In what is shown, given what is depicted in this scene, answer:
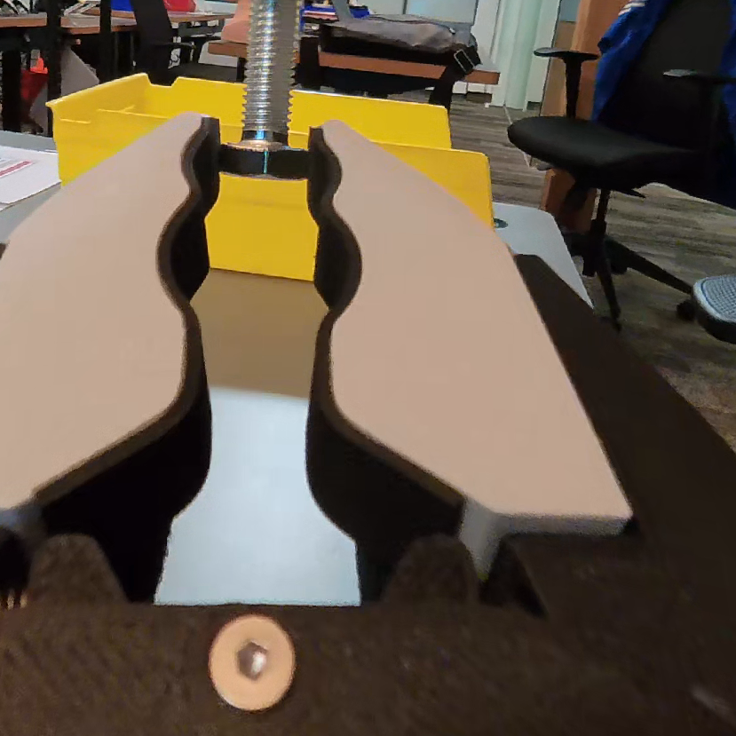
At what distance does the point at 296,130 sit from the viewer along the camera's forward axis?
1.993 ft

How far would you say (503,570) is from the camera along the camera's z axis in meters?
0.07

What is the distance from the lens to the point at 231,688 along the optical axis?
0.189 feet

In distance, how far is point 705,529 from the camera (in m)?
0.07

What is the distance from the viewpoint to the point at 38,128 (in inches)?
126.36

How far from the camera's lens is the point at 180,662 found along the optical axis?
0.06 meters

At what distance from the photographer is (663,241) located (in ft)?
10.78

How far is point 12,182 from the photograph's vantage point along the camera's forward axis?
1.927ft

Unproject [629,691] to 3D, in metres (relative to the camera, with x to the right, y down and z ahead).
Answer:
(0.017, 0.020, 0.059)

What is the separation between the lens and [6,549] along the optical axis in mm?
65
